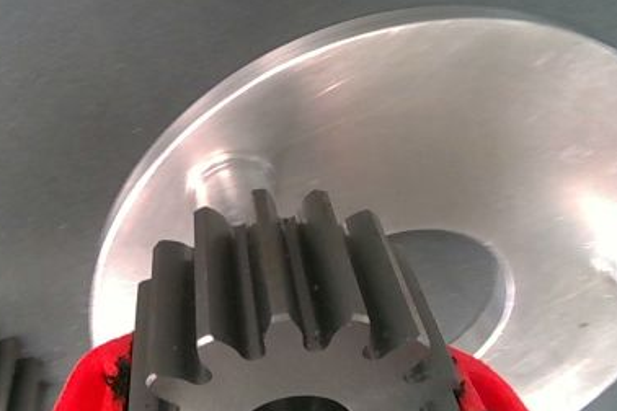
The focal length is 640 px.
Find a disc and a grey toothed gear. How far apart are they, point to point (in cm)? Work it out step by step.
Disc: at (480, 128), depth ~ 11.3 cm
Grey toothed gear: at (292, 374), depth ~ 7.4 cm
Gap across the image ~ 5.1 cm
Depth gap = 11.3 - 7.4 = 3.9 cm
Straight-line distance = sqrt(gap across the image**2 + depth gap**2) = sqrt(5.1**2 + 3.9**2) = 6.4 cm
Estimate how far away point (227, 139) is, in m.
0.11
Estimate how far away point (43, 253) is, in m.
0.13
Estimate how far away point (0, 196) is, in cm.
12.1
